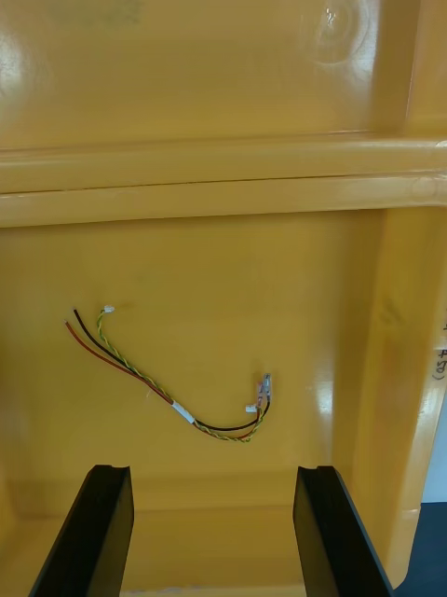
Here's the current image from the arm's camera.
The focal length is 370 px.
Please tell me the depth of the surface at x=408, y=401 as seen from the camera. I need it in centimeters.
23.1 centimetres.
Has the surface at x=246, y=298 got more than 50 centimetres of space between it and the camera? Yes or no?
No.
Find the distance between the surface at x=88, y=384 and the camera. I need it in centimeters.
28.0 centimetres.
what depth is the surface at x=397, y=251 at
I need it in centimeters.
23.5 centimetres.
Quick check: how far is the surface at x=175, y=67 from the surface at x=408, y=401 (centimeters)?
24.4 centimetres.
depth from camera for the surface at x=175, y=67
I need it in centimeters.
20.4 centimetres.
